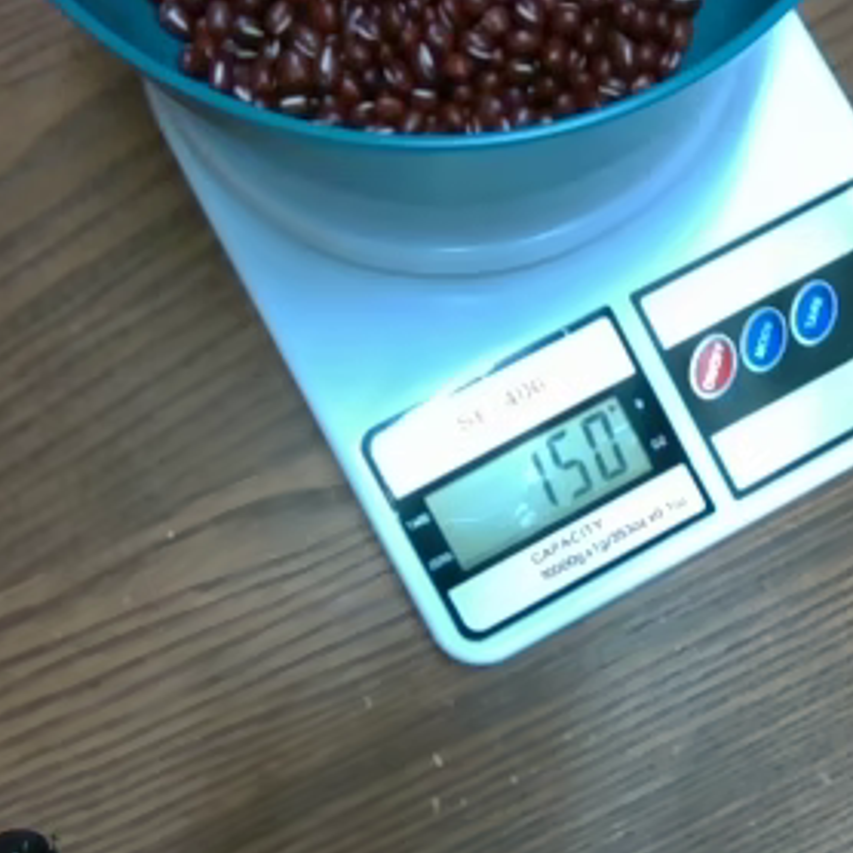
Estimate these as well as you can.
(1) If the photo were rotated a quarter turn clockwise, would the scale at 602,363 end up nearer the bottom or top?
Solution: bottom
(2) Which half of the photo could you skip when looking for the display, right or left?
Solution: left
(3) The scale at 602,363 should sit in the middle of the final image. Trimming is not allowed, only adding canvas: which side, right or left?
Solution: right
